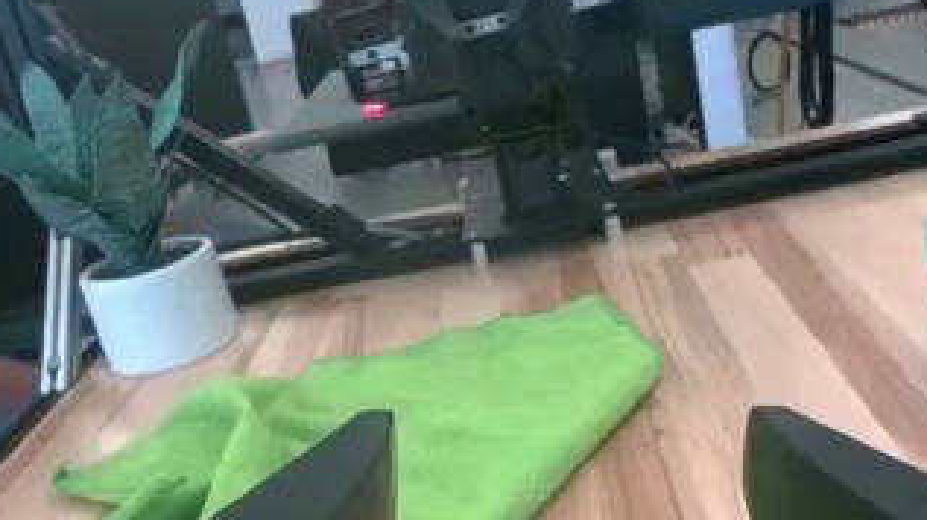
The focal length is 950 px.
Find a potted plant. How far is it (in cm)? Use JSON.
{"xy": [89, 170], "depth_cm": 63.9}
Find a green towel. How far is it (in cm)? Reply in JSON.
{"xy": [513, 392], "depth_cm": 52.1}
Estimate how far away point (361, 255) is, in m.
0.77
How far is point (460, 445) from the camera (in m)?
0.48
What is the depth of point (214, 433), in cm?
52.3
